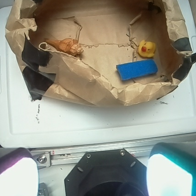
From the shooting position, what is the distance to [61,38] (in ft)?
1.007

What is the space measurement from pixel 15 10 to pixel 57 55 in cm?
9.8

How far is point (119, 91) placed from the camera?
178 mm

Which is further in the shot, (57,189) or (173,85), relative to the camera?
(57,189)

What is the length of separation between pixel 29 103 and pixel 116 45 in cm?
20.9

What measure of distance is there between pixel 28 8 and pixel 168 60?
9.47 inches

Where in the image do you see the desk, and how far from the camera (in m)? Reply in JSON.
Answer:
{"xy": [86, 123], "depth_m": 0.289}

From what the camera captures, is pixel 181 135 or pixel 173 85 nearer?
pixel 173 85

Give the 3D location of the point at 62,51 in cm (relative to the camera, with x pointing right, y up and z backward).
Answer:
(-6.6, 8.8, -28.2)

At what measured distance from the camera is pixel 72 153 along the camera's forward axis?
282mm

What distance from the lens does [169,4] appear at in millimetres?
206

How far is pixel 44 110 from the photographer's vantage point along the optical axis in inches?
11.36

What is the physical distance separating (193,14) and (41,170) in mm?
444

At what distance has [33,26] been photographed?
200 millimetres

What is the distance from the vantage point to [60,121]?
0.287 metres

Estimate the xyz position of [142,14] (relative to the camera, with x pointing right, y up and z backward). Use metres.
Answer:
(0.091, 0.169, -0.308)

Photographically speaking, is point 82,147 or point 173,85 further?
point 82,147

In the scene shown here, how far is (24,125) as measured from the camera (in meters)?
0.283
